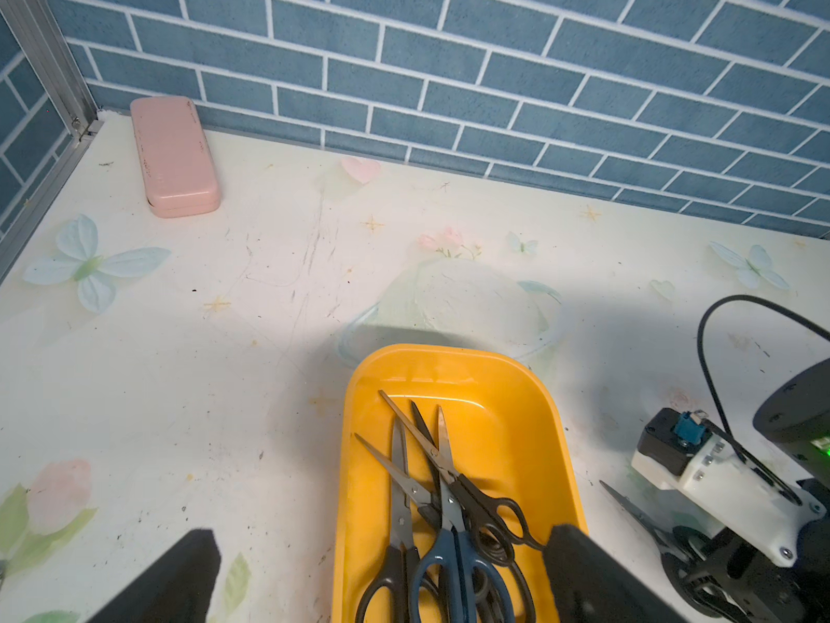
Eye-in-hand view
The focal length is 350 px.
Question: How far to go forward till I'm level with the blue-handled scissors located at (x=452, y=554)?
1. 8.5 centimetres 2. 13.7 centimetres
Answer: 1.

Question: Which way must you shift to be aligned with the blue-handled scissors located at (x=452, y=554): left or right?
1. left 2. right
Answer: 2.

